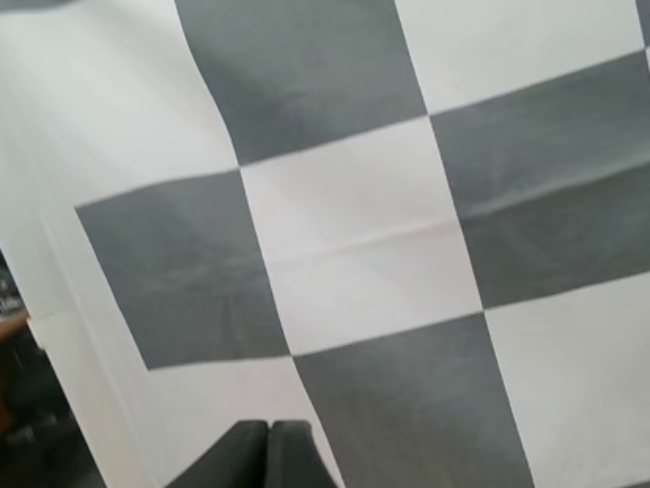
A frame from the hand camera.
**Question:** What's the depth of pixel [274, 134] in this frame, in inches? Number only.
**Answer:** 19.0

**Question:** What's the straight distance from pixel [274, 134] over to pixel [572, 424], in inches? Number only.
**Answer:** 12.7

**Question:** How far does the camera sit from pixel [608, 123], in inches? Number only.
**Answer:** 17.3

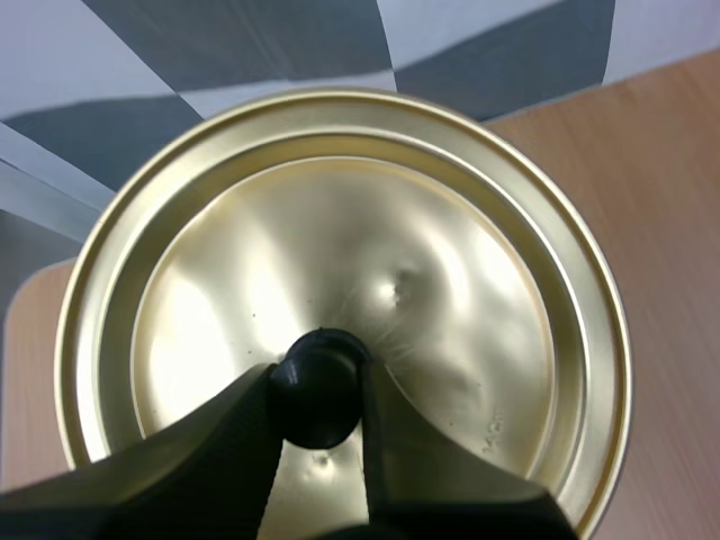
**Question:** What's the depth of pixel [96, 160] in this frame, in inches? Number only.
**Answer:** 16.7

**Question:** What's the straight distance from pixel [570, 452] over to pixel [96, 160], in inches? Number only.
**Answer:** 18.4

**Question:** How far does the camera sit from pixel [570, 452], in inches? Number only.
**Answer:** 5.4

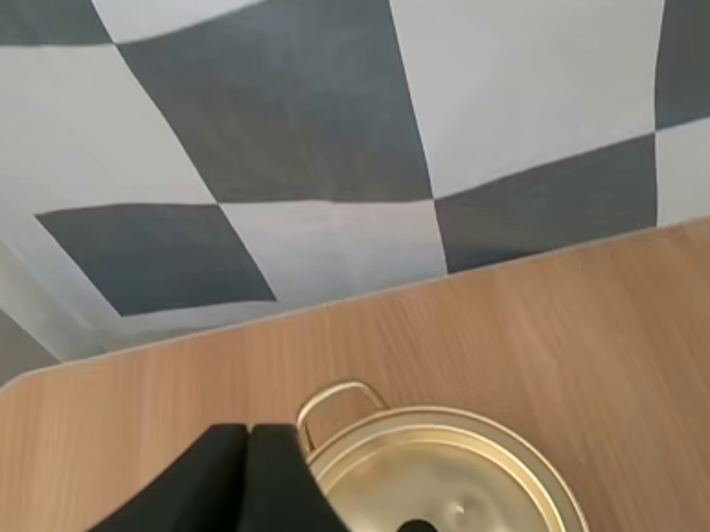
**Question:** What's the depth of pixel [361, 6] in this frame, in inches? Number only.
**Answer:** 16.2

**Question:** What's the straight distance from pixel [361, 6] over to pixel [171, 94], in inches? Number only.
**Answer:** 5.1

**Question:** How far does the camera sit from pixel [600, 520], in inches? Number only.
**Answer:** 16.9

